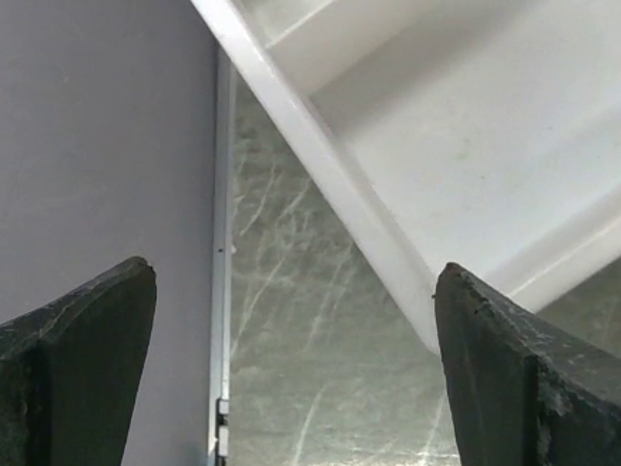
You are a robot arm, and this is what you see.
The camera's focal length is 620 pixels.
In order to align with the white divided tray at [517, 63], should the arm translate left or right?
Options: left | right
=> right
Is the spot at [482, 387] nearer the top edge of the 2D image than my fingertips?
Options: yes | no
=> no
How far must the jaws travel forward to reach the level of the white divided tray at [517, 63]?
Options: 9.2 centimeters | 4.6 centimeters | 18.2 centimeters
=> 9.2 centimeters
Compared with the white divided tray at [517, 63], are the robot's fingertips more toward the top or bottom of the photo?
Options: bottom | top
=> bottom
